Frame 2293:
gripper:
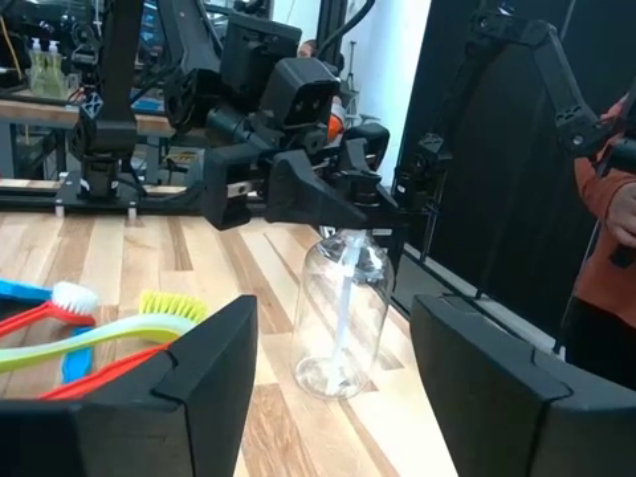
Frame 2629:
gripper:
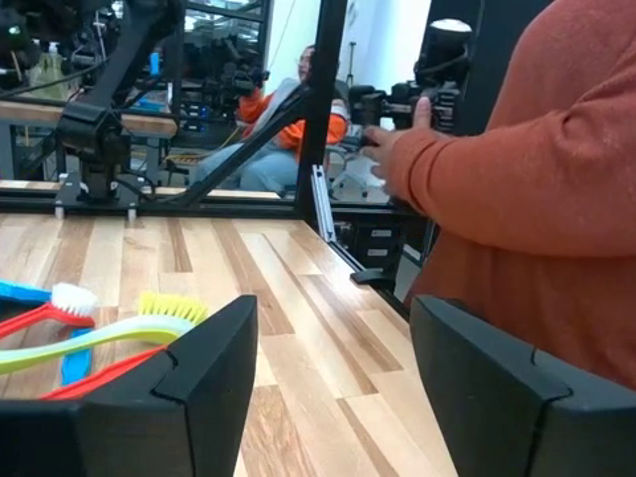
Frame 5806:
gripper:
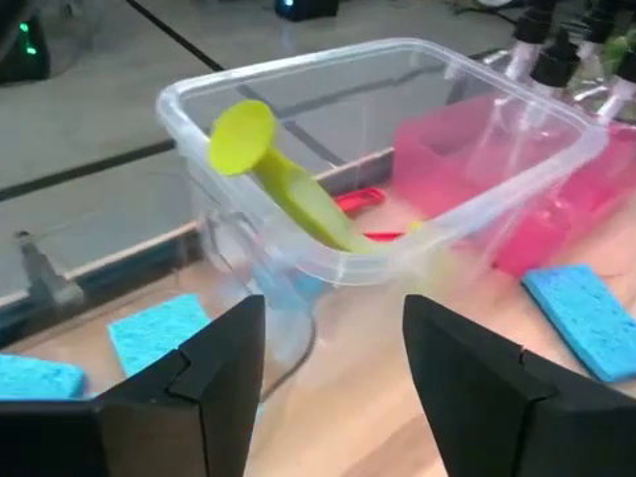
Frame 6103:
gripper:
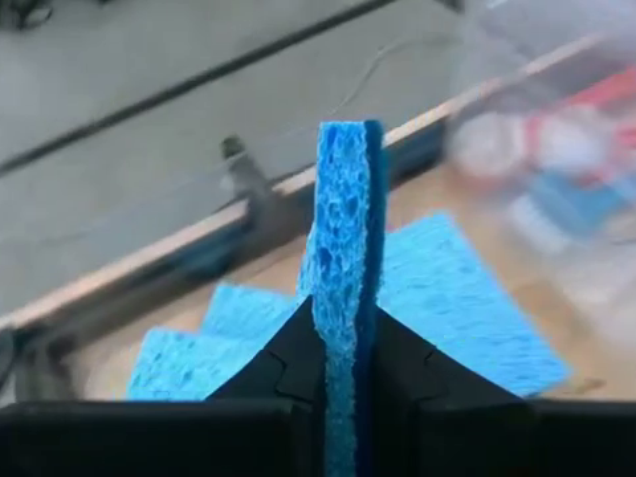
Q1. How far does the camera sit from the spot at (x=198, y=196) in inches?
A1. 55.7

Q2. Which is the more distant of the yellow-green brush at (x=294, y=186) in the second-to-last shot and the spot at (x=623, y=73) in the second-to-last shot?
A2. spot at (x=623, y=73) in the second-to-last shot

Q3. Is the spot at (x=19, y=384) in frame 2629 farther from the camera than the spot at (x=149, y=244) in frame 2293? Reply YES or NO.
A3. NO.

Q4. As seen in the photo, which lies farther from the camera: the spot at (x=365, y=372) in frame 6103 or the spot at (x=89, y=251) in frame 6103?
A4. spot at (x=89, y=251) in frame 6103

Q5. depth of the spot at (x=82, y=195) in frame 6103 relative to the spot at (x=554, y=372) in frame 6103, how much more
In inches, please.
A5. 49.9

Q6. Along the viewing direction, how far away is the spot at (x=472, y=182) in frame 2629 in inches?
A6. 16.1

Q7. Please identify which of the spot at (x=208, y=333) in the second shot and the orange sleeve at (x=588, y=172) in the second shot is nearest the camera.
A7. spot at (x=208, y=333) in the second shot

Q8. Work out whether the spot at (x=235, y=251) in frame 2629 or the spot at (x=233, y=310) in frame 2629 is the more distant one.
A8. spot at (x=235, y=251) in frame 2629

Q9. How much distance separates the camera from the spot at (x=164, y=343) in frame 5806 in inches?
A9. 11.3

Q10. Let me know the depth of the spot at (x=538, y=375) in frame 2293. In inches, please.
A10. 2.6

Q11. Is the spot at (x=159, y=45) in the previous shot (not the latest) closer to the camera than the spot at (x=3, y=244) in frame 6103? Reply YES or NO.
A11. NO.

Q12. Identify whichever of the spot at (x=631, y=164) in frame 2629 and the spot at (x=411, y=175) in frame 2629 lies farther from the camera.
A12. spot at (x=411, y=175) in frame 2629

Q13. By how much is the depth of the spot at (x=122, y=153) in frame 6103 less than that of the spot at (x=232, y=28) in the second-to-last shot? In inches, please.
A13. 60.7

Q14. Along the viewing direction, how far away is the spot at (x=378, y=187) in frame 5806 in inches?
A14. 18.0

